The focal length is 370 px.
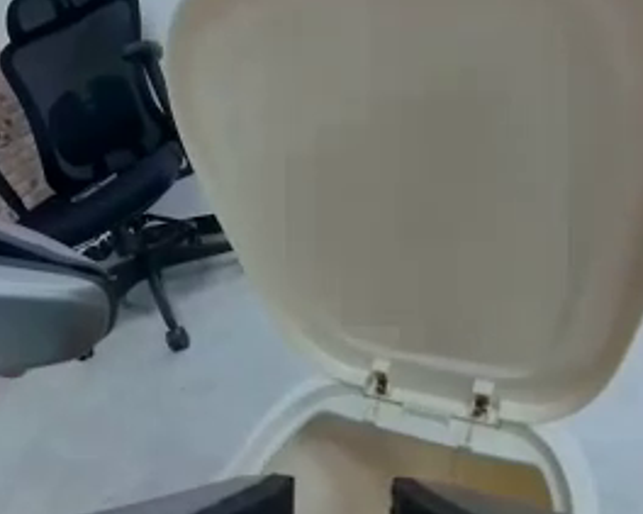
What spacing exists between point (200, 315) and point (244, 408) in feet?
1.398

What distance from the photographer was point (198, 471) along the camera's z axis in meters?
0.657

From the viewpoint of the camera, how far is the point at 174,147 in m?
1.087

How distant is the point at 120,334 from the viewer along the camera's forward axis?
3.708 ft

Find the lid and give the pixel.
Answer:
[437,140]

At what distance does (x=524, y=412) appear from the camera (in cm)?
17.8

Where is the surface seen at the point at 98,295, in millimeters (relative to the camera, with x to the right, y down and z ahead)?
(-77, 12, 117)

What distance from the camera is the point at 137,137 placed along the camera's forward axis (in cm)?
118.2

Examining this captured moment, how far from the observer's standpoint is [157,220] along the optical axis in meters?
1.333

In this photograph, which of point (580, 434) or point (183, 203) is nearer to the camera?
point (580, 434)

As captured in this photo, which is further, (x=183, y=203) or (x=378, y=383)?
(x=183, y=203)

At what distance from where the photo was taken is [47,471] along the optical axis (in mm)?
711

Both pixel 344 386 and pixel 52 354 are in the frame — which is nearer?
pixel 52 354

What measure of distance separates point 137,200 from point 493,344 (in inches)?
34.89

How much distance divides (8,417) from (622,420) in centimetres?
160.8

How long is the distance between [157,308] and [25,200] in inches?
37.56

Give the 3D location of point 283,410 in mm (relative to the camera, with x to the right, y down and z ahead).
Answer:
(-27, 105, 238)

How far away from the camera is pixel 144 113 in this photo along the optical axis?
1.160m
